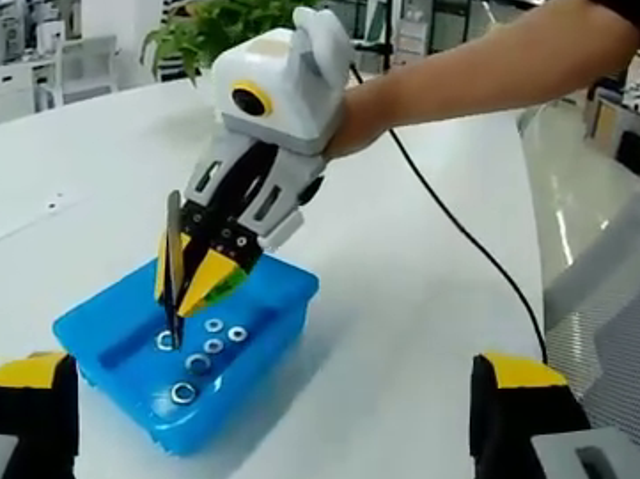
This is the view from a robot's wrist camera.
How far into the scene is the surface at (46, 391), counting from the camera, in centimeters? About 6.9 centimeters.
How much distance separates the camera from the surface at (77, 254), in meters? Approximately 0.344 meters.
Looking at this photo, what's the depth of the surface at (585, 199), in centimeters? Looks like 275.4 centimeters.
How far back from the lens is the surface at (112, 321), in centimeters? Its depth is about 24.9 centimeters.
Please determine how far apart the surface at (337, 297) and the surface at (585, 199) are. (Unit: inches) 134.5 inches
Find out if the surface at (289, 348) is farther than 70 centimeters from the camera no
